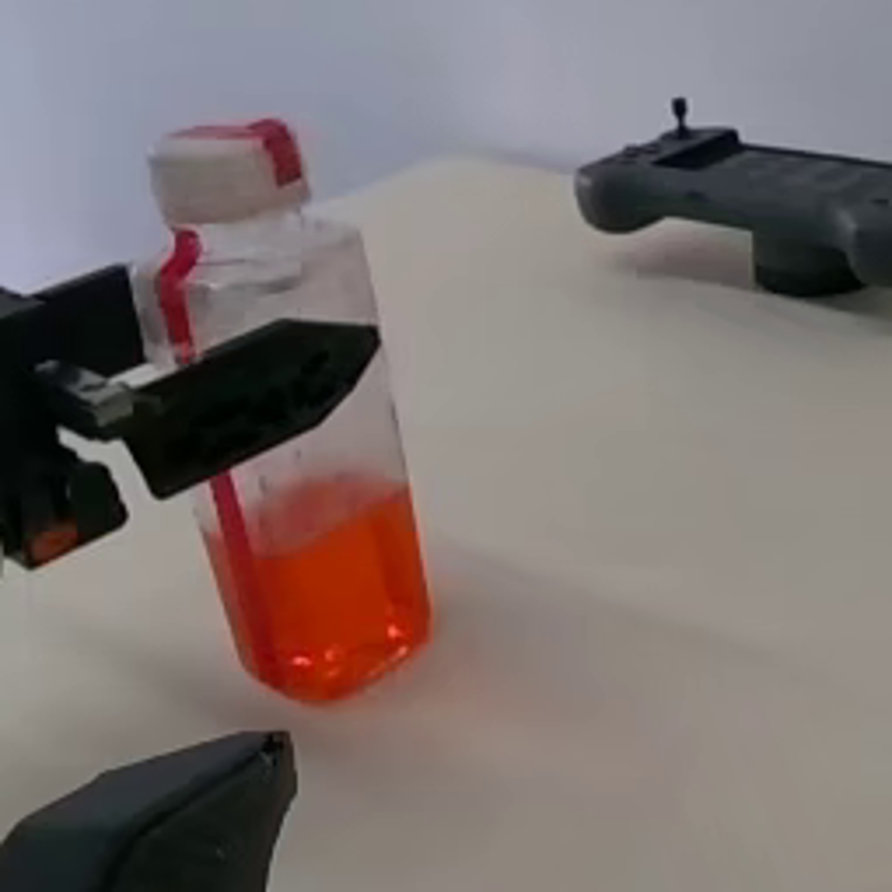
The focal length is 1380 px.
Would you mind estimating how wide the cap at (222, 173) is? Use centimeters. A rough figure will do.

It's about 2 centimeters across.

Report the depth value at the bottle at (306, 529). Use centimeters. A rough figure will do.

38 centimeters or so.

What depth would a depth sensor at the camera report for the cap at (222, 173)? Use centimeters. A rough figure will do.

The cap at (222, 173) sits about 33 centimeters away.

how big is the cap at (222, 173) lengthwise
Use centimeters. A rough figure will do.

Estimated 4 centimeters.

